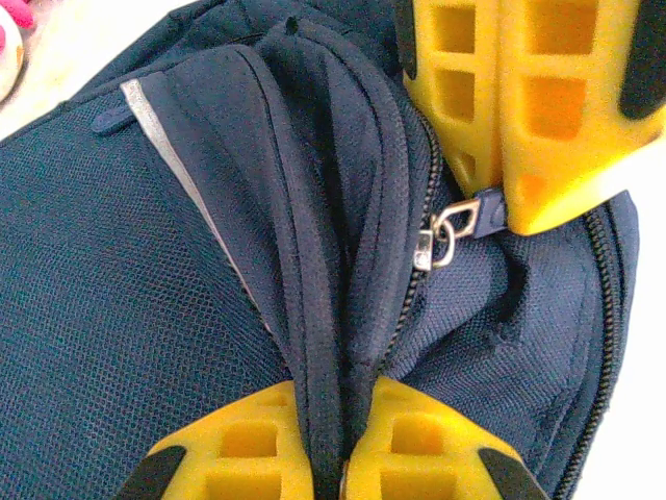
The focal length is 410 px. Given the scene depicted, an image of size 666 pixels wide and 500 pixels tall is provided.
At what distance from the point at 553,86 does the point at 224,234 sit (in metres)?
0.091

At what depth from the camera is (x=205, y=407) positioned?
0.364 feet

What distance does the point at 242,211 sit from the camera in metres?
0.120

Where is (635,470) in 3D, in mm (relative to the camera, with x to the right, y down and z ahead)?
(110, 77, 144)

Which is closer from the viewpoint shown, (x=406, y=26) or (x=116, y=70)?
(x=406, y=26)

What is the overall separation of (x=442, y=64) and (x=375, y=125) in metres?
0.017

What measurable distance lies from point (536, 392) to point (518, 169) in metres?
0.050

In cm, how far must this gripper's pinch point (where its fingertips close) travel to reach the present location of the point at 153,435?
5.6

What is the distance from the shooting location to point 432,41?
77 millimetres

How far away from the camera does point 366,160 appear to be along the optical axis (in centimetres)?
8.2

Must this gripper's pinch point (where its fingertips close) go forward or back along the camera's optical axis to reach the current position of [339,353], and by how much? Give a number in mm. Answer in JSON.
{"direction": "back", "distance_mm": 19}

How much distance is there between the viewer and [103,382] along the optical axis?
0.126 metres

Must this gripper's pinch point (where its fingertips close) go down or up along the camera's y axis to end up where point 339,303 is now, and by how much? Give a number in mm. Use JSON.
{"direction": "up", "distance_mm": 25}

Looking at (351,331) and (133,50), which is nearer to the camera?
(351,331)

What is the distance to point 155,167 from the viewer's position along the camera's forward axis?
0.161 metres

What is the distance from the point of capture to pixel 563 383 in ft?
0.301

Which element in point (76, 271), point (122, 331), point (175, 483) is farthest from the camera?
point (76, 271)

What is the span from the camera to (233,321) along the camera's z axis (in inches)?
4.63

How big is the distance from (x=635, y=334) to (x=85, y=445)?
197mm

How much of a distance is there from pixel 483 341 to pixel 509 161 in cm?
3.7

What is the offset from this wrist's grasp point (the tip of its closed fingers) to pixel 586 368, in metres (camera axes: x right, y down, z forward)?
(0.061, -0.007, 0.002)

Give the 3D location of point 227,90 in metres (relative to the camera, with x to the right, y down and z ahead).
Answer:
(-0.033, -0.055, 0.137)

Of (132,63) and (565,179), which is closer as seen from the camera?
(565,179)

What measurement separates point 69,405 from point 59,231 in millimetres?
72

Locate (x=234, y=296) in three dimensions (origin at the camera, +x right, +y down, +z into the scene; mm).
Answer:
(-27, 12, 119)

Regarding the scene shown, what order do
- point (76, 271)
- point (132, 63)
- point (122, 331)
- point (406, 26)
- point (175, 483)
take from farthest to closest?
1. point (132, 63)
2. point (76, 271)
3. point (122, 331)
4. point (406, 26)
5. point (175, 483)

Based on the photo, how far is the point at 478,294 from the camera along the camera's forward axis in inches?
3.41
